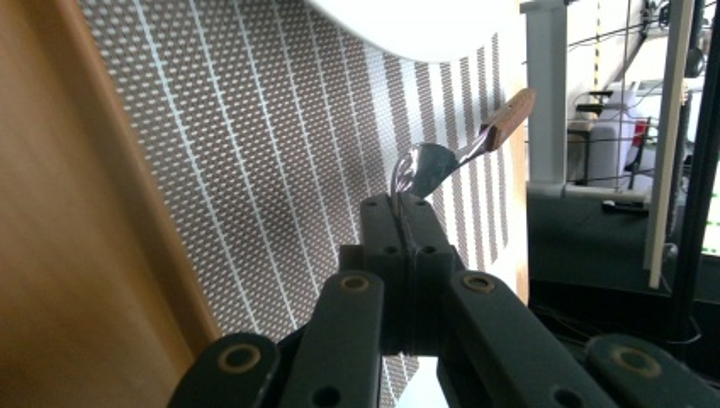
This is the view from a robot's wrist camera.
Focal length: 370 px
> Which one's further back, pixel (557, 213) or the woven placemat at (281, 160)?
Pixel (557, 213) sits farther back.
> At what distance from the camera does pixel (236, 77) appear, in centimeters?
I'd say 9.5 cm.
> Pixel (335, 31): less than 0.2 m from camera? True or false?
True
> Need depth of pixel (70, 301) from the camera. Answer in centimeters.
Maybe 7.2 cm.
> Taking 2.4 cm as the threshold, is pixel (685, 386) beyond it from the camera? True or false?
True
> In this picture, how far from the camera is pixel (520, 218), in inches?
Looks like 12.2 in.
